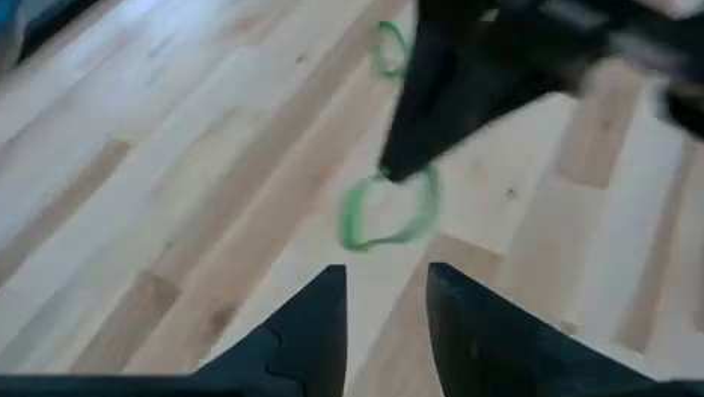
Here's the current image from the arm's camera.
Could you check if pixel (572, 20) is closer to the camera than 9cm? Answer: No
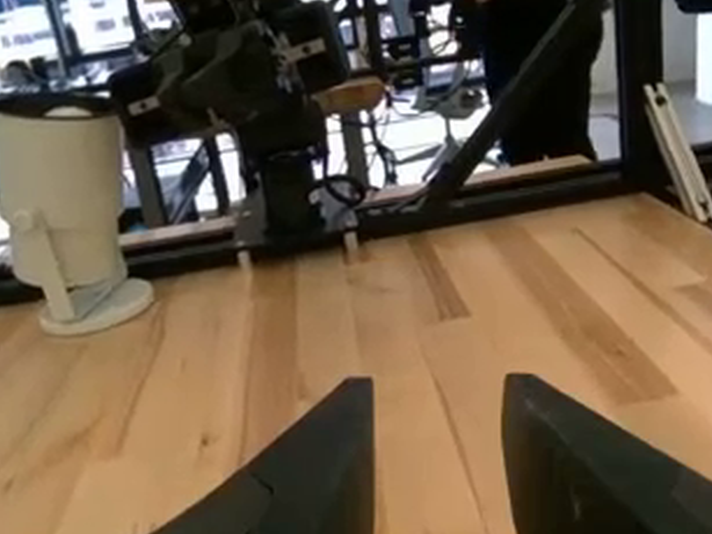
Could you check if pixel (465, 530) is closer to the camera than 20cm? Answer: No
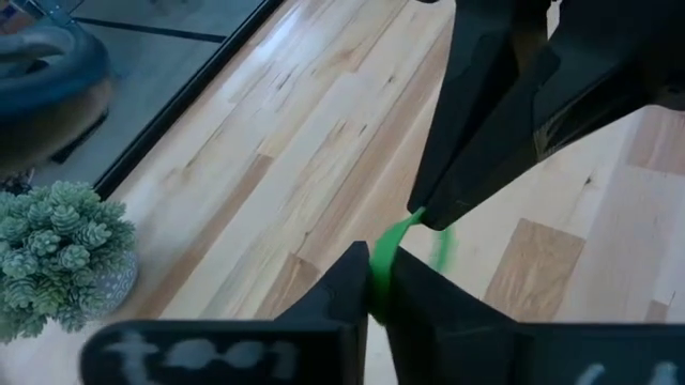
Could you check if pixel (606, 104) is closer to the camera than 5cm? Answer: No
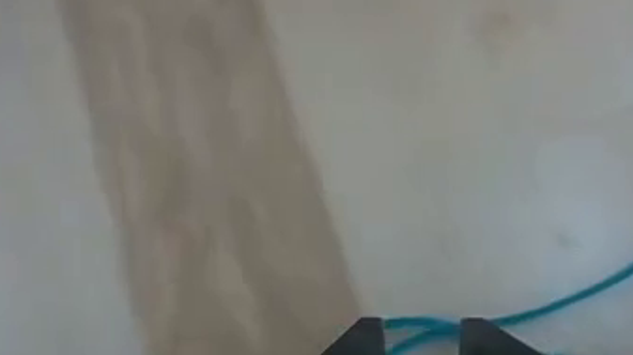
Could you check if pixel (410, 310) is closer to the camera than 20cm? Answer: Yes
